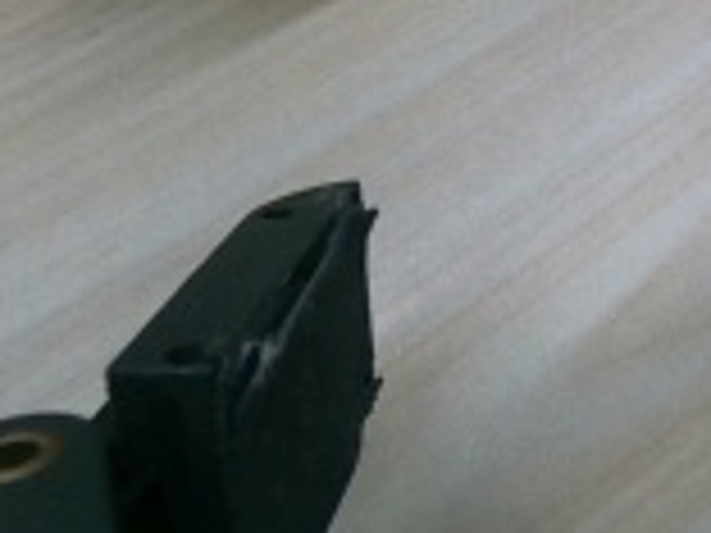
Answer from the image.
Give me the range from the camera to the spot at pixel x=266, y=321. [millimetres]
I'd say 77 millimetres.
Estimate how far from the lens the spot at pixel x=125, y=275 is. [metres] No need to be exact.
I'd say 0.13 metres.
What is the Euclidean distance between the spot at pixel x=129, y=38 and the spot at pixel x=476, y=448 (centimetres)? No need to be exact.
7 centimetres
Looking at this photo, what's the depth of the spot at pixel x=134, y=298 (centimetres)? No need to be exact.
The depth is 13 centimetres.
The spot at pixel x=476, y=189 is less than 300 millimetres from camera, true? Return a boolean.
True
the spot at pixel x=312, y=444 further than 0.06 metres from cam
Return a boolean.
True
